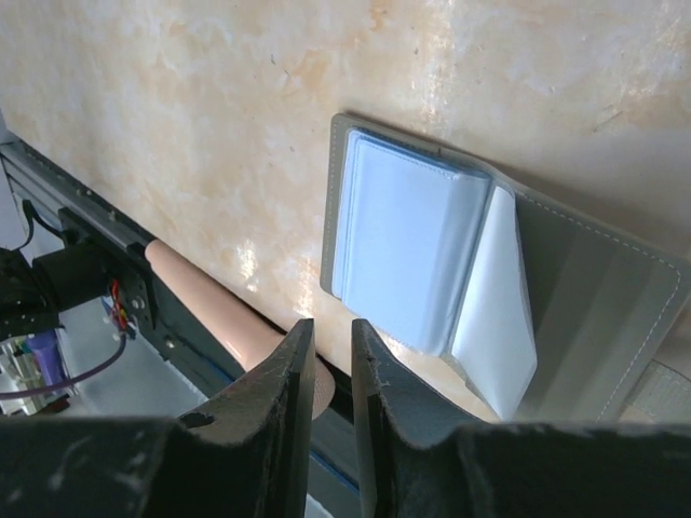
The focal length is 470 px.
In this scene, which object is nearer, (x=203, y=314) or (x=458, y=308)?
(x=458, y=308)

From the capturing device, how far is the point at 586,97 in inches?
6.01

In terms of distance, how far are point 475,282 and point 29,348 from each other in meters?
0.966

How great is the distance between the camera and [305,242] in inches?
10.99

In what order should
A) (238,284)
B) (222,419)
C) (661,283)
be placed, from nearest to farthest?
1. (222,419)
2. (661,283)
3. (238,284)

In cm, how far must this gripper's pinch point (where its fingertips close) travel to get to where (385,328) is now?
9.6

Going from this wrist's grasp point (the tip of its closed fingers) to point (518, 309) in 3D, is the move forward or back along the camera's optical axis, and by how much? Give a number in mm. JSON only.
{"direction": "forward", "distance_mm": 42}

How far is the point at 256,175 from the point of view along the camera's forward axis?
287mm

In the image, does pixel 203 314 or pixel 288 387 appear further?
pixel 203 314

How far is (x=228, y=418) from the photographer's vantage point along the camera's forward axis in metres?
0.073

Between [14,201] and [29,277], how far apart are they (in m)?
0.345

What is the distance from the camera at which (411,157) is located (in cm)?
19.4

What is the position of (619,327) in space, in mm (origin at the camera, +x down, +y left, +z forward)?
(25, -102, 172)

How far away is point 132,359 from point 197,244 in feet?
0.972

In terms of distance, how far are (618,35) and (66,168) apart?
0.540 meters

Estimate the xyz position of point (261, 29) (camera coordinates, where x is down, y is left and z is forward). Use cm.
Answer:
(-11.7, 4.3, 23.8)

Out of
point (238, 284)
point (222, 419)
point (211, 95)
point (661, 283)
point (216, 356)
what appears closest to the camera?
point (222, 419)

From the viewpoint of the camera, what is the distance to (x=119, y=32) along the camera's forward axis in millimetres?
331

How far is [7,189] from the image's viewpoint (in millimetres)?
694

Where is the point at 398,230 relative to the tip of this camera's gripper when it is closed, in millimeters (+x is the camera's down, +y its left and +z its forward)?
(-34, -28, 62)

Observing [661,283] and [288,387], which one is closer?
[288,387]

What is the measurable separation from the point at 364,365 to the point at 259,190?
207 millimetres

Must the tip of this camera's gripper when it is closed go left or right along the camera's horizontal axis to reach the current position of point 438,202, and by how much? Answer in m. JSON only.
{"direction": "right", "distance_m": 0.042}

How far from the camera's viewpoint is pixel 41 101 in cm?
48.7

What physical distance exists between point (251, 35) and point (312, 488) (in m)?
0.335

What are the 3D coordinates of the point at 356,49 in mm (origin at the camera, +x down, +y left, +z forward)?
(-92, -5, 205)

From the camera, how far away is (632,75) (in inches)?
5.59
